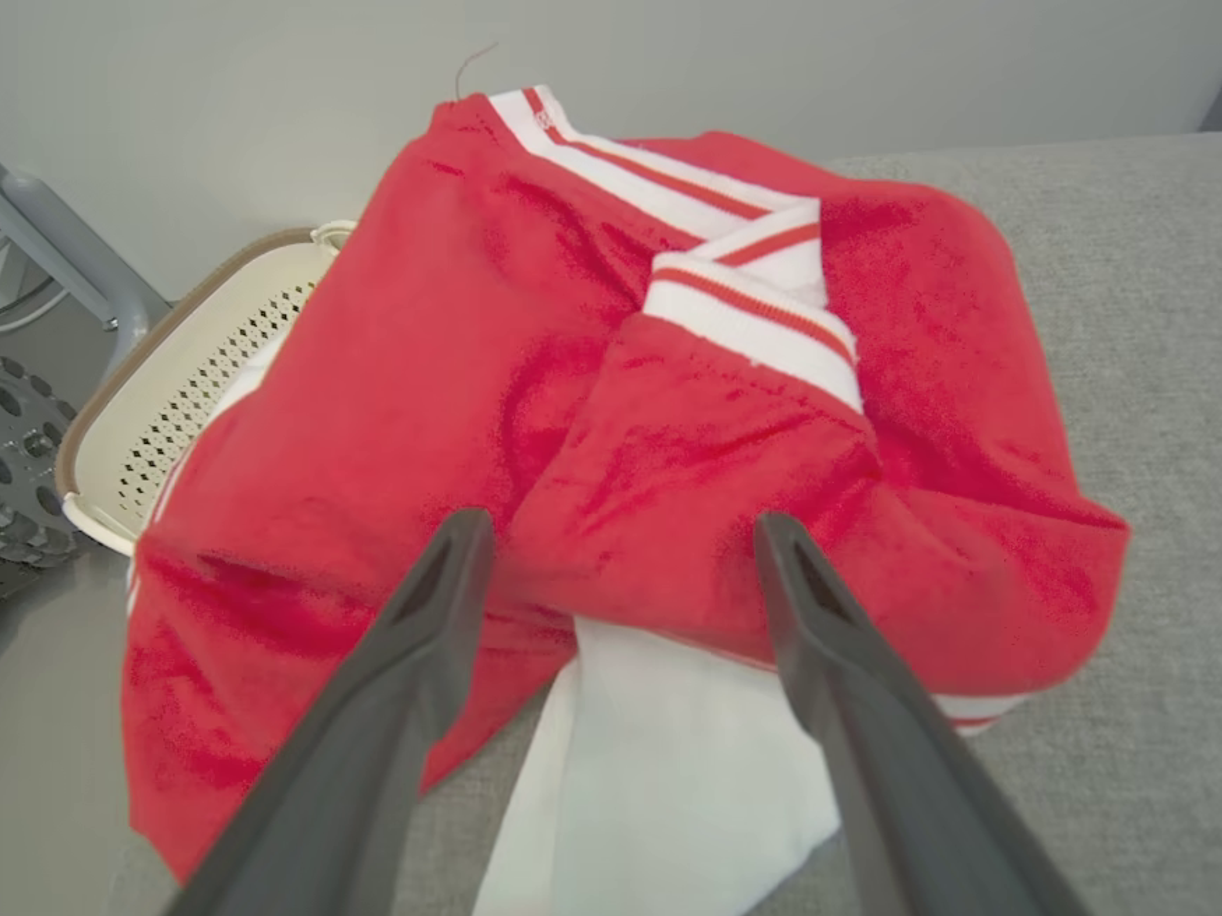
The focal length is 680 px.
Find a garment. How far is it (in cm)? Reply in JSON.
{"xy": [640, 340], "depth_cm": 12.5}
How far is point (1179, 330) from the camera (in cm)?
17.1
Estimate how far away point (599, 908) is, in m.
0.123
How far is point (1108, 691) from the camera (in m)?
0.131
